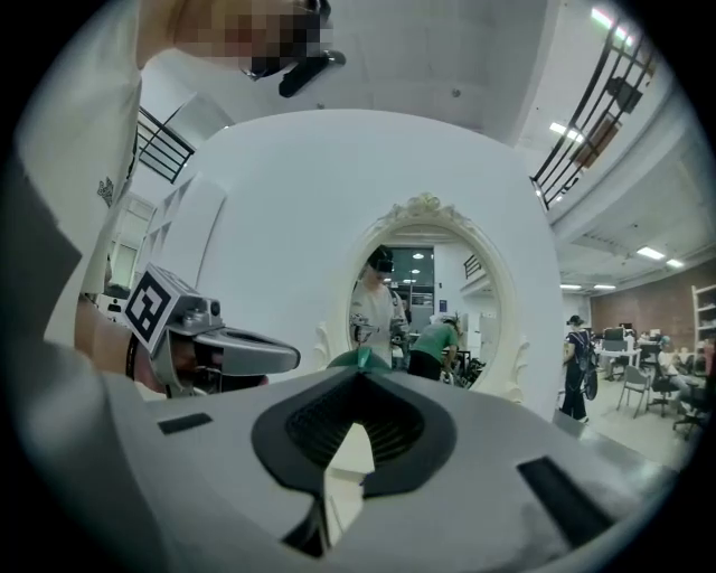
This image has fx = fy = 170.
Nearer to camera: the spot at pixel (223, 231), or the spot at pixel (394, 137)? Answer in JSON. Answer: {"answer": "spot at pixel (394, 137)"}
Range to the spot at pixel (328, 223)? (Unit: m) Answer in JSON. Answer: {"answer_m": 0.623}
Judge whether the spot at pixel (266, 177) lies more than 0.4 metres away from the camera. Answer in JSON. Answer: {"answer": true}
depth of the spot at pixel (326, 184)
(Unit: m) Answer in JSON. Answer: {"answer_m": 0.676}
From where this photo was taken, how far away is the spot at pixel (282, 207)? (Unit: m) Answer in JSON. Answer: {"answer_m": 0.715}
How far back from the lens is the spot at pixel (482, 163)? (Unit: m) Answer in JSON. Answer: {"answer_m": 0.517}
